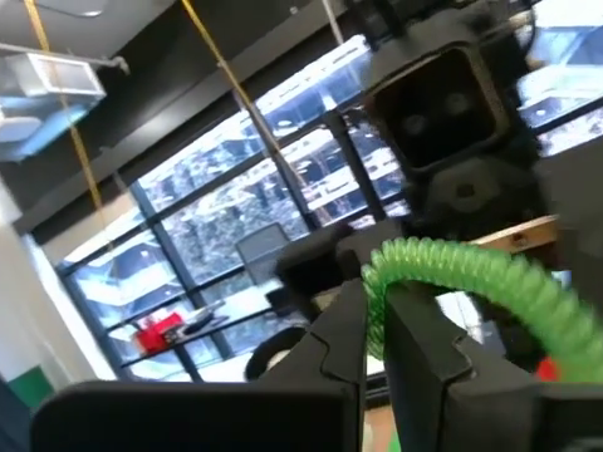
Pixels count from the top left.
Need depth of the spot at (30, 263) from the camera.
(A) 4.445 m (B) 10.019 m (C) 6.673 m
A
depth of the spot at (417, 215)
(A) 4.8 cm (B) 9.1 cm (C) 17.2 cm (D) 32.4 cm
C
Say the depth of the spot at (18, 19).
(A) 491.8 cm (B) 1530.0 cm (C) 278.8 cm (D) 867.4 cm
C
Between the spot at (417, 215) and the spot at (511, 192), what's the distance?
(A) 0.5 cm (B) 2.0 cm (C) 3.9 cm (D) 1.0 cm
C
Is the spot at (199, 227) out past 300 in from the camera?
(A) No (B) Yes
A
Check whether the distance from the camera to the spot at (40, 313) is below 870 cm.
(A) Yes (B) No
A
